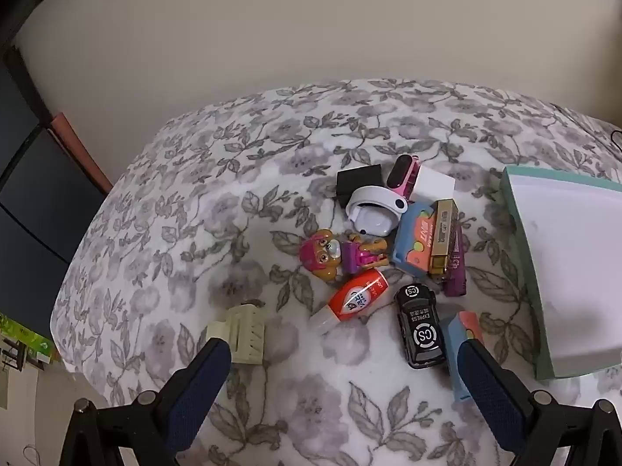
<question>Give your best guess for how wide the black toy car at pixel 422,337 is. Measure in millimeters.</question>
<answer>Around 31 millimeters</answer>
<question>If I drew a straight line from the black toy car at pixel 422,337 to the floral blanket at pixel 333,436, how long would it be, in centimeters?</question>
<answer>Around 11 centimeters</answer>
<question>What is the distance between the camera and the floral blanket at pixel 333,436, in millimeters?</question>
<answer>Around 185 millimeters</answer>
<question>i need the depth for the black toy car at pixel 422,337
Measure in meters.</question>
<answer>Around 0.19 meters</answer>
